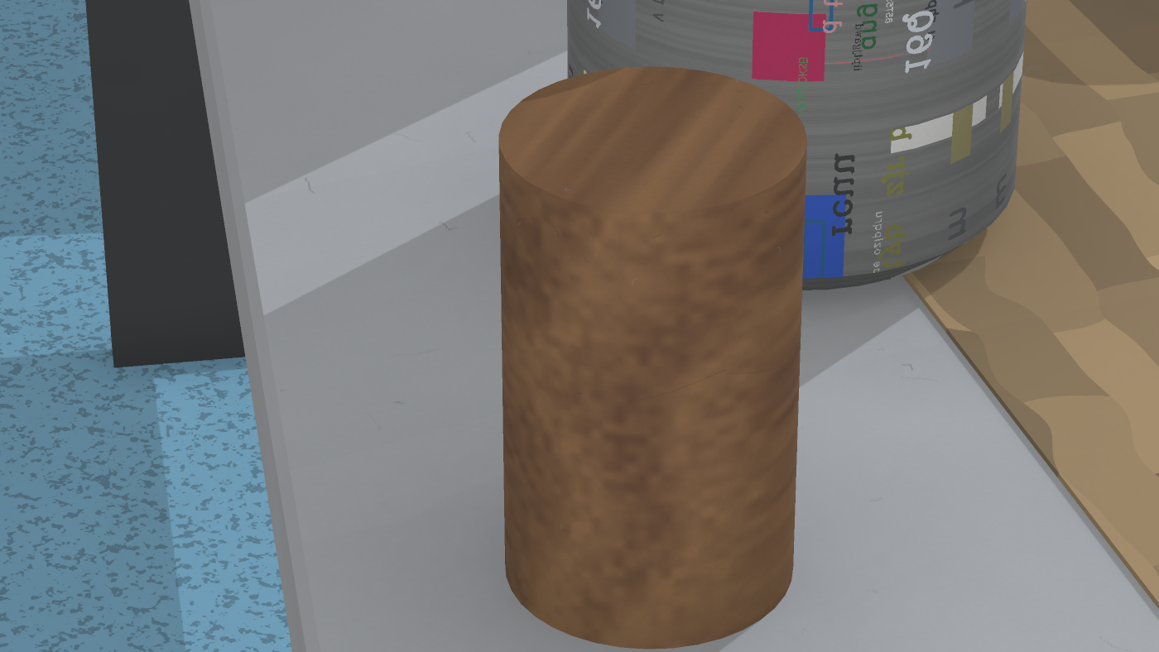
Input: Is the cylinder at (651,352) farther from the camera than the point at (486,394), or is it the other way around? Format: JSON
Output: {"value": "point at (486,394)"}
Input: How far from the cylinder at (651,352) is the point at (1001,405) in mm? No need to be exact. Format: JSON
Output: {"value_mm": 108}
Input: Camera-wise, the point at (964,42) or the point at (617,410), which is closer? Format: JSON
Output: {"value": "point at (617,410)"}
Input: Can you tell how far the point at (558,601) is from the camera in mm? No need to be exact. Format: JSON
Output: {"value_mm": 590}
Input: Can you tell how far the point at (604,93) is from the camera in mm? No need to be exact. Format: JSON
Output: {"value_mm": 580}
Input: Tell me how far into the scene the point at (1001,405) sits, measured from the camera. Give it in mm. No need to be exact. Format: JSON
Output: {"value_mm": 649}
